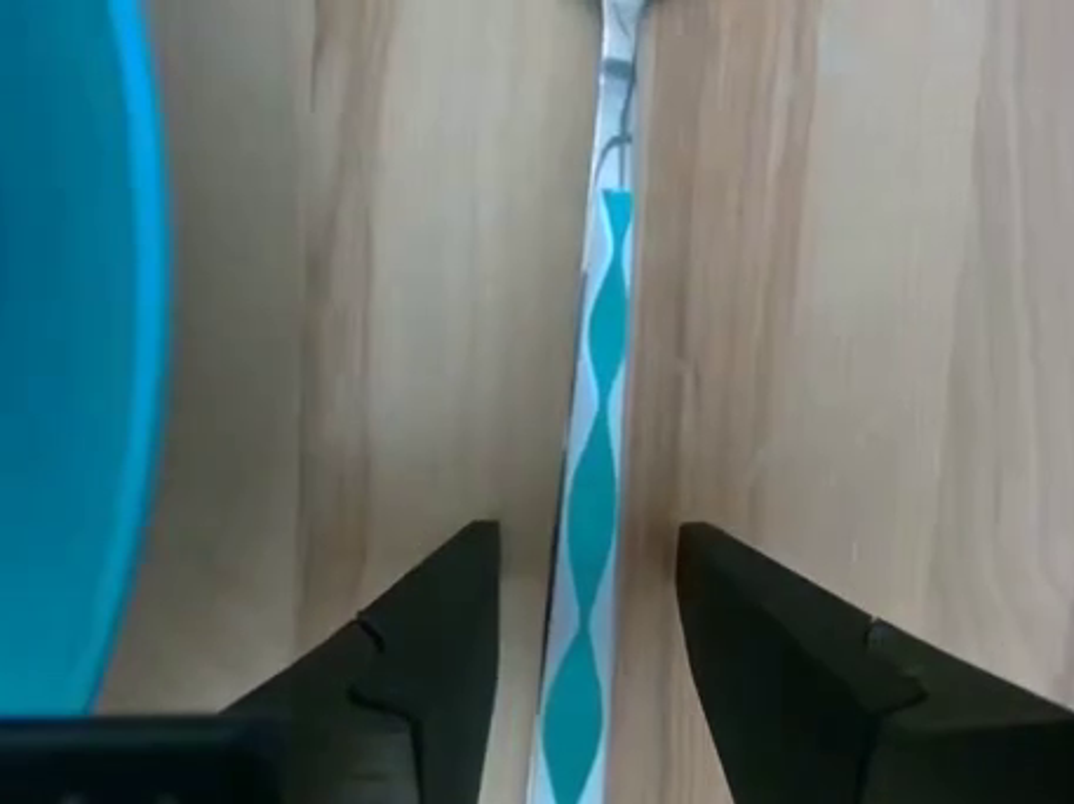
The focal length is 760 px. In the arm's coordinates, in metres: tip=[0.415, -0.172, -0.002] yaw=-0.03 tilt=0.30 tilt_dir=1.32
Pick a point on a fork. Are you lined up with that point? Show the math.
Fork: at (593, 471)
Going straight down, the gripper lands at: (593, 563)
Gap right in the picture ≈ -0.001 m
Gap up in the picture ≈ 0.013 m
Picture right, in the arm's axes = (cos(yaw), sin(yaw)) = (cos(-0.03), sin(-0.03)) = (1.000, -0.030)
Picture up, in the arm's axes = (-sin(yaw), cos(yaw)) = (0.030, 1.000)
Move = gap right * picture right + gap up * picture up = -0.001 * (1.000, -0.030) + 0.013 * (0.030, 1.000) = (-0.001, 0.013) m
Target = tip + move = (0.415, -0.172) + (-0.001, 0.013) = (0.414, -0.159) m
Length of the move = sqrt((-0.001)^2 + 0.013^2) = 0.013 m
Lined up (within 0.02 m)? 0.013 < 0.02, so yes
